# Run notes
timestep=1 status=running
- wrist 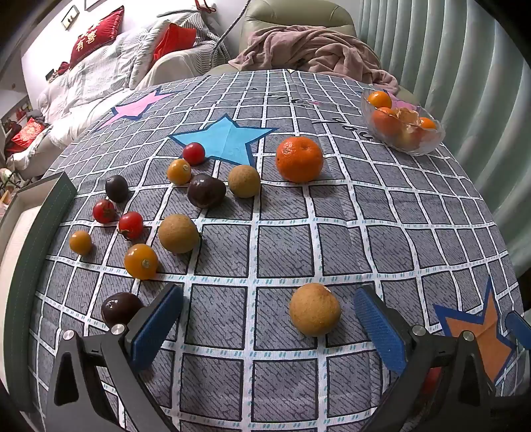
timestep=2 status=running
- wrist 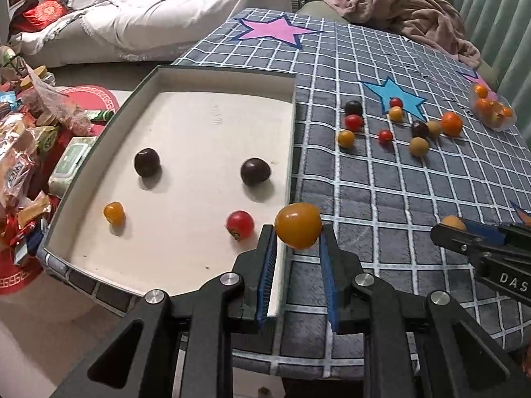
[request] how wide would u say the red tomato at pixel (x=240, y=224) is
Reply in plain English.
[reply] The estimated width of the red tomato at pixel (x=240, y=224) is 0.022 m.
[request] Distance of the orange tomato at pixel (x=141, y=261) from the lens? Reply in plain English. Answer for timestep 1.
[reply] From the look of it, the orange tomato at pixel (x=141, y=261) is 0.106 m from the camera.
